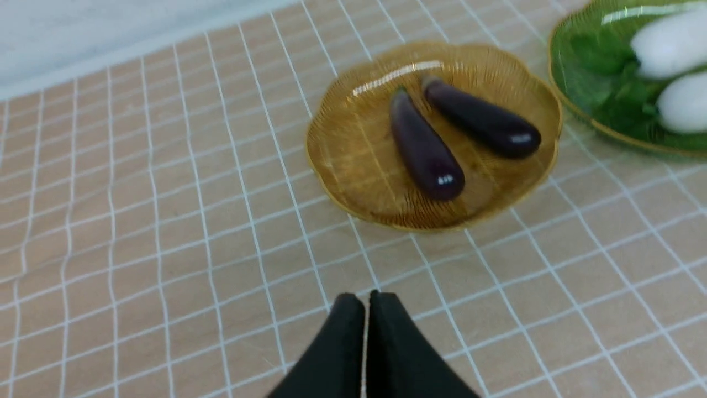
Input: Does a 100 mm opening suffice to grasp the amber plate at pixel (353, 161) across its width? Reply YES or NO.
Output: NO
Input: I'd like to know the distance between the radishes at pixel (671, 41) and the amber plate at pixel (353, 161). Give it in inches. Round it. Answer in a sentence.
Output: The actual distance between the radishes at pixel (671, 41) and the amber plate at pixel (353, 161) is close to 13 in.
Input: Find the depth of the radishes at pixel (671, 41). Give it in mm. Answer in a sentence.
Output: The camera sees the radishes at pixel (671, 41) at a depth of 477 mm.
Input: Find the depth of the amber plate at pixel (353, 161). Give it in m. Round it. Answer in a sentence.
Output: The amber plate at pixel (353, 161) sits 0.53 m from the camera.
